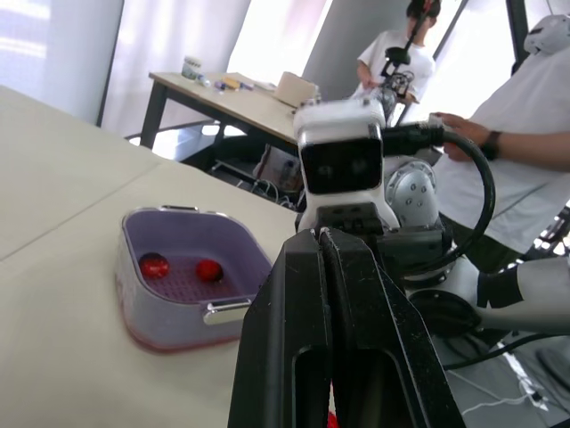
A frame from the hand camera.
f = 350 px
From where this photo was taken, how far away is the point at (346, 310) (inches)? 2.4
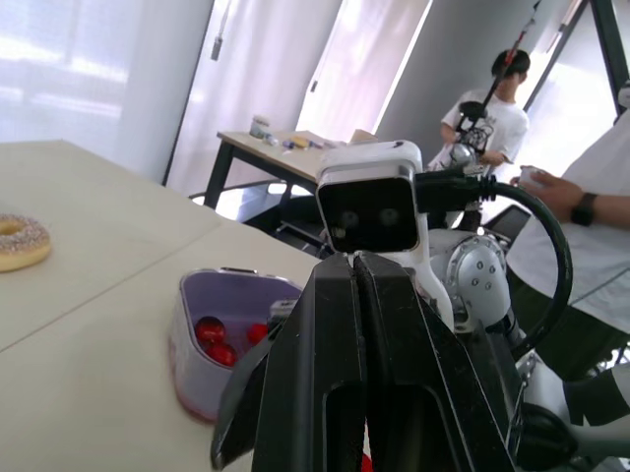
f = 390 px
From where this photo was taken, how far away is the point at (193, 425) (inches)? 12.6
